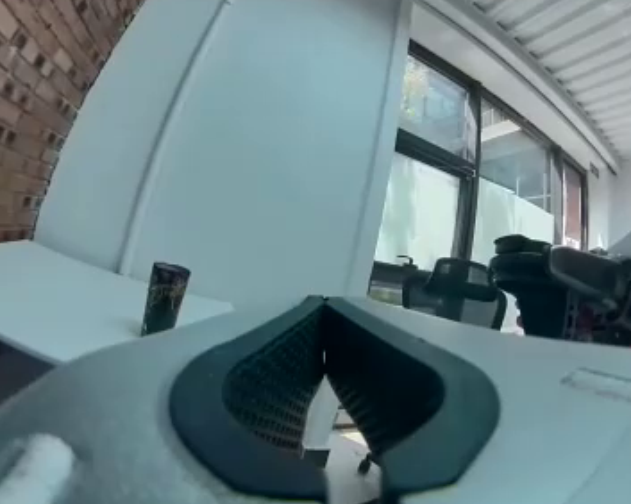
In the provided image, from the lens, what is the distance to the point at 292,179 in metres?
1.090

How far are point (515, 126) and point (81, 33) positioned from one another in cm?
330.8

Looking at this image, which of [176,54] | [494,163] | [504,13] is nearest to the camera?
[176,54]

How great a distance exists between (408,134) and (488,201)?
3.379 ft

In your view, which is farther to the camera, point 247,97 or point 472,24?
point 472,24

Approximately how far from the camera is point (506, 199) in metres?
2.122

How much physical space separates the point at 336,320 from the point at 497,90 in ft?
9.020

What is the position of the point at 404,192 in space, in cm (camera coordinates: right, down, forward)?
(60.0, -38.0, 172.1)

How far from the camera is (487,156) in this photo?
77.70 inches

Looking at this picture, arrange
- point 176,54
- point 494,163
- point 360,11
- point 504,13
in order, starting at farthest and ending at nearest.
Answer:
point 494,163 → point 504,13 → point 360,11 → point 176,54

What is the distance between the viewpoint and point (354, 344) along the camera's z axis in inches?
3.91

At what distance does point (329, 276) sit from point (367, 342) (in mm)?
1110

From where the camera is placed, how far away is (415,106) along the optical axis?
5.416 ft

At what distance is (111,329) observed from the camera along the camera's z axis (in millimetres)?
532

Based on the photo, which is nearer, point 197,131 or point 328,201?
point 197,131

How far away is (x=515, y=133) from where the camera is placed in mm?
2135

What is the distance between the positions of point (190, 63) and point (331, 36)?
0.720 meters

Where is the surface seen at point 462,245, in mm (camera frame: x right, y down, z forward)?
(1061, -2, 1860)

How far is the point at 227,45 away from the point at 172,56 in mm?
249

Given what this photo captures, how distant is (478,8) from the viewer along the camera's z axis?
125.8 cm

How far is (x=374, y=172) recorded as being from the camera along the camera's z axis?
119.7 cm

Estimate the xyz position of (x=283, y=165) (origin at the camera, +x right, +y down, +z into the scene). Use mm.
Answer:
(-136, -354, 1069)
